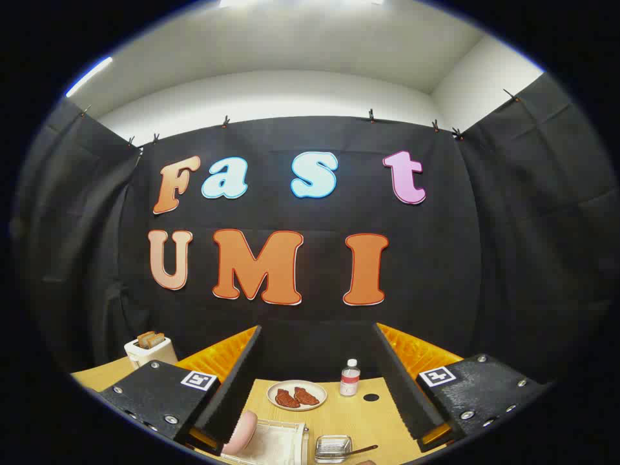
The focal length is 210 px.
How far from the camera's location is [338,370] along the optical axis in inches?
24.92

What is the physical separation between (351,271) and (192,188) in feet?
2.596

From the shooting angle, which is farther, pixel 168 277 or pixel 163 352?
pixel 168 277

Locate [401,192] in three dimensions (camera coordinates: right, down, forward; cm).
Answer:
(36.6, -19.0, 78.3)

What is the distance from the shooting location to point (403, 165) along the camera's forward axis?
0.809 m

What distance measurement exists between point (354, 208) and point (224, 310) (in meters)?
0.668

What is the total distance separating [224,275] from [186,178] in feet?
1.832

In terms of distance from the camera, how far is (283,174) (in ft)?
2.694

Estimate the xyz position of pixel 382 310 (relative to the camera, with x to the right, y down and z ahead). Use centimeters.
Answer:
(26.0, 32.3, 68.4)

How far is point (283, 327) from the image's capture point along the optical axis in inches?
27.26

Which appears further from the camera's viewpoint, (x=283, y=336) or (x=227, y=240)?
(x=227, y=240)

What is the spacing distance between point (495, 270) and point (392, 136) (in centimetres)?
83.0

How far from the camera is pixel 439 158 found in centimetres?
80.7

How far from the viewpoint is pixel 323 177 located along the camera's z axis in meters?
0.810

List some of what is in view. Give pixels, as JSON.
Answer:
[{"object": "spoon", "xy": [362, 449]}, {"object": "worktop", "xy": [348, 420]}]

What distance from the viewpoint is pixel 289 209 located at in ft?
2.580

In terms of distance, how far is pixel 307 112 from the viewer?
0.980 metres

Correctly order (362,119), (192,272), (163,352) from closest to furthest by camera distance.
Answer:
(163,352), (192,272), (362,119)
